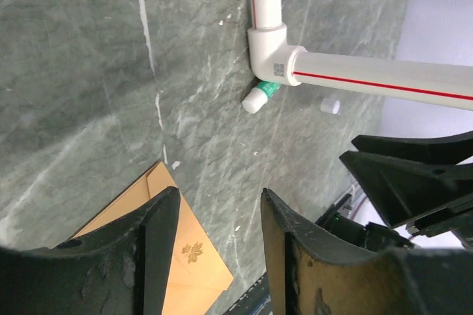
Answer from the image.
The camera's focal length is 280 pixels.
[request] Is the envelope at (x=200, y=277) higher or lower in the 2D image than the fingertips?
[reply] lower
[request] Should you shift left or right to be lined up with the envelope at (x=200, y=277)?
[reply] left
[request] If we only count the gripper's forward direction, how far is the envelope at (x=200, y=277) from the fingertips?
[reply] 0.6 in
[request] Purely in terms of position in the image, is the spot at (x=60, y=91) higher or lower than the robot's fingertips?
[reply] higher
